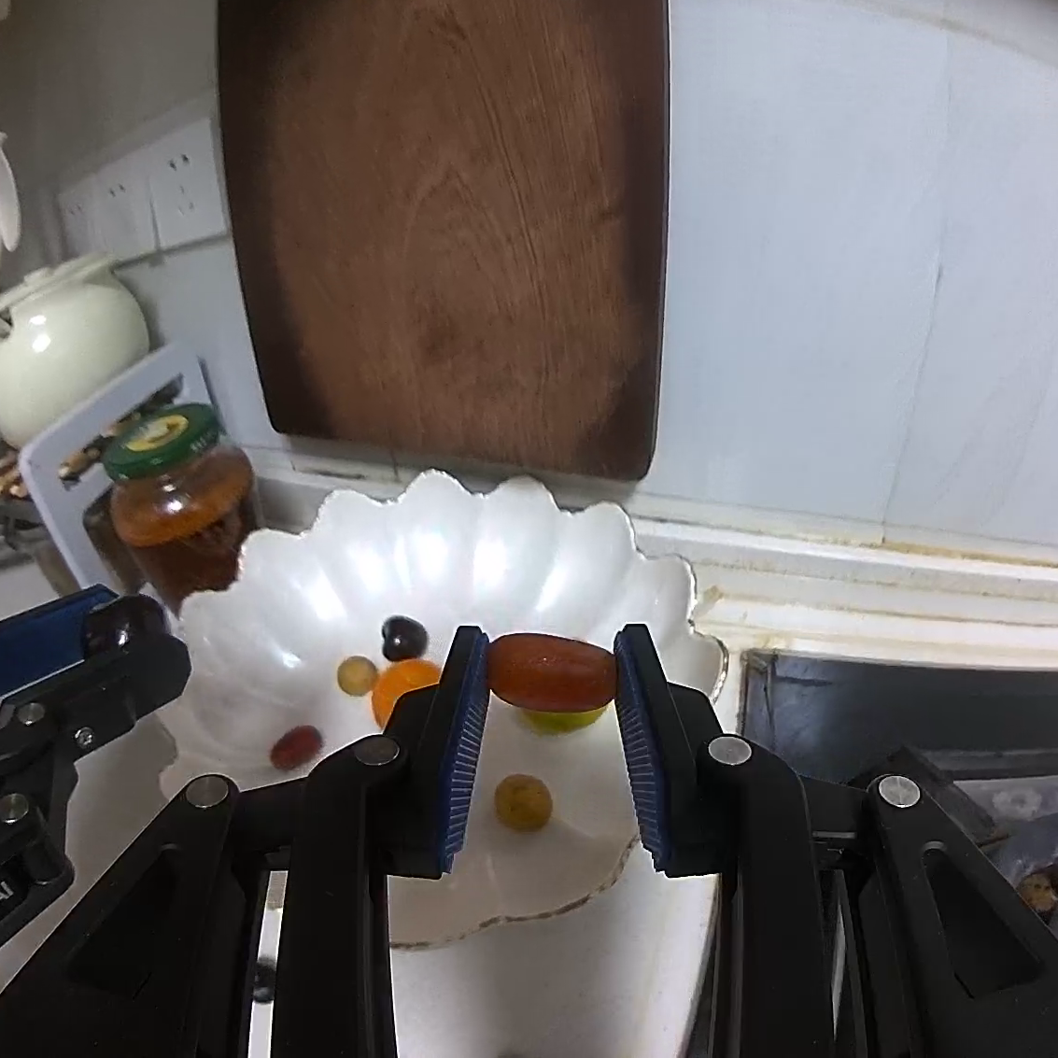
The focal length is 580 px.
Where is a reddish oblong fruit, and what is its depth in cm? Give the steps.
Pixel: (534, 671)
Edges: (551, 636), (551, 712)
Span in the image = 712 - 636 = 76 px
Physical span ≈ 1.6 cm
Depth = focal length * physical span / span in the image = 580 * 1.6 / 76 = 12.2 cm
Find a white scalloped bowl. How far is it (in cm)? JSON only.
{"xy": [446, 554], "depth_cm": 36.7}
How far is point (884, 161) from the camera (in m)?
0.212
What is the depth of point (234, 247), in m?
0.309
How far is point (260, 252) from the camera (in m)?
0.306
